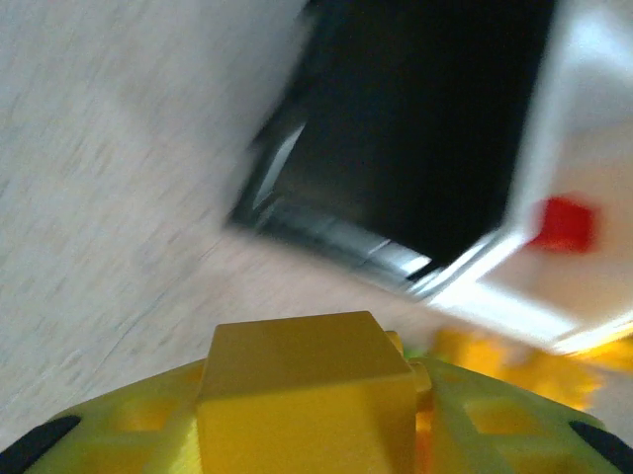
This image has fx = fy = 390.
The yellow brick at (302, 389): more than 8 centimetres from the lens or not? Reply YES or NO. NO
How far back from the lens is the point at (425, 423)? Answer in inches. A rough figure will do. Seen from the camera, the point at (425, 423) lies at a depth of 3 inches.
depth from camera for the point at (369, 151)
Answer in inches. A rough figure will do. From where the picture was taken, the point at (369, 151) is about 10 inches away.
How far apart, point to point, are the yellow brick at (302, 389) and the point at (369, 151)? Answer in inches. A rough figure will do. Measured in 3D, the distance from the yellow brick at (302, 389) to the point at (369, 151) is 8 inches.
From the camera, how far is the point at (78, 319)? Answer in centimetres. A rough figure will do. The depth of the point at (78, 319) is 19 centimetres.
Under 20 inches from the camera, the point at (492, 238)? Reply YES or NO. YES
